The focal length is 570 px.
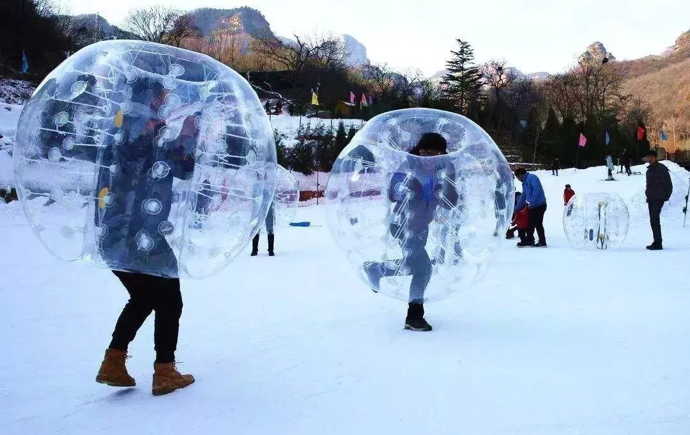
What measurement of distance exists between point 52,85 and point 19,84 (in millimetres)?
39836

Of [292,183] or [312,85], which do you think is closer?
[292,183]

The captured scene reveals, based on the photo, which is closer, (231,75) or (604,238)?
(231,75)

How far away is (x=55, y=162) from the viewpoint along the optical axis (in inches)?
125

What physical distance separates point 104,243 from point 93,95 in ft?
2.73

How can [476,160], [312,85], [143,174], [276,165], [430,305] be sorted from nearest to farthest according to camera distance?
[143,174], [276,165], [476,160], [430,305], [312,85]

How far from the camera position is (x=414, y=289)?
176 inches

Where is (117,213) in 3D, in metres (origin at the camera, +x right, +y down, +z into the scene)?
(-1.25, -0.02, 3.14)

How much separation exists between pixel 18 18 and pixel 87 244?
48775mm

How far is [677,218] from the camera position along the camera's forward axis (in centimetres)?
1625

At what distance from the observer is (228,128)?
3.39m

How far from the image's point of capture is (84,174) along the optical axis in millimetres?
3141

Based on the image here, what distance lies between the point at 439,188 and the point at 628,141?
4843 centimetres

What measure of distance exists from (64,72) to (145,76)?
520 millimetres

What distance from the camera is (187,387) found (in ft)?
11.8

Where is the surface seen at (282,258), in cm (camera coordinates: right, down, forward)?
(-112, 73, 1016)

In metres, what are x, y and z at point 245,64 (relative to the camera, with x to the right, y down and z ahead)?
(-13.36, -20.53, 77.00)

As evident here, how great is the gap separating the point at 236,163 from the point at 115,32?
65668 millimetres

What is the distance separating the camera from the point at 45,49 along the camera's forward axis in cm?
4419

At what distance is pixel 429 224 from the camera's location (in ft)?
14.2

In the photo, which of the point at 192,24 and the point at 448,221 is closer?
the point at 448,221

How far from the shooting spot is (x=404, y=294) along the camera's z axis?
452 cm

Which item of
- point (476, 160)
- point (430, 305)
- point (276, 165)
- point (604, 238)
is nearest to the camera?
point (276, 165)
